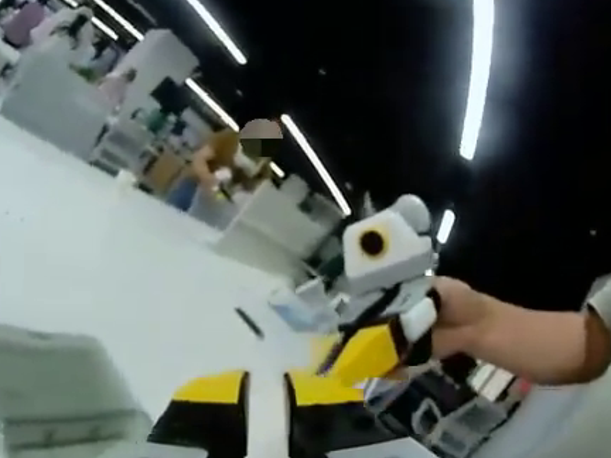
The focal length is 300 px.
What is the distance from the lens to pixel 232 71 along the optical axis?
4.864 m

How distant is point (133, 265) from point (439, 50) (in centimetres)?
295.0

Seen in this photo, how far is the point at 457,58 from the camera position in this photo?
7.247 ft

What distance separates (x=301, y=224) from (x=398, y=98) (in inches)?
97.42

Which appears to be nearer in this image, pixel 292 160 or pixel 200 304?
pixel 200 304

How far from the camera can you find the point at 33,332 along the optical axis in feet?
0.683

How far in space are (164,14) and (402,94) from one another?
4.240 metres

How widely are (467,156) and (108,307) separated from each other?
2.777m

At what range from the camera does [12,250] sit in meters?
0.289

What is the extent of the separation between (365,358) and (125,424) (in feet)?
0.854

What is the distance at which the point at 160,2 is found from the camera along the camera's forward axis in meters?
3.634

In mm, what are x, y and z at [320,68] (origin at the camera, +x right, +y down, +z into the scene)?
(255, -2116, 3591)

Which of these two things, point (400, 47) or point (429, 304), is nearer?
point (429, 304)

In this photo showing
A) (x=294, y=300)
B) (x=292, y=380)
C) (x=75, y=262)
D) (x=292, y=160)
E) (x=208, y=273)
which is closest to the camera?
(x=292, y=380)

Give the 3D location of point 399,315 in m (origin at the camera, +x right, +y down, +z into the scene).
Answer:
(0.063, 0.055, 0.184)

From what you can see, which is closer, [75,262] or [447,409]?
[75,262]

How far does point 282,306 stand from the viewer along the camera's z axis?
1.142m

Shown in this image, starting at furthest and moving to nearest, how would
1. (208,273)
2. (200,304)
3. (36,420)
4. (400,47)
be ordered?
(400,47)
(208,273)
(200,304)
(36,420)

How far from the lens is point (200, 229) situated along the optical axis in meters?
1.366

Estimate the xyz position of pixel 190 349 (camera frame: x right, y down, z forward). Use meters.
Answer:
(-0.204, 0.220, 0.486)

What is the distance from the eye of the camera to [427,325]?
0.190 metres

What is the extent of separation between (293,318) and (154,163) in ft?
12.805

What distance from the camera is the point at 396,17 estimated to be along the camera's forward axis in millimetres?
2214
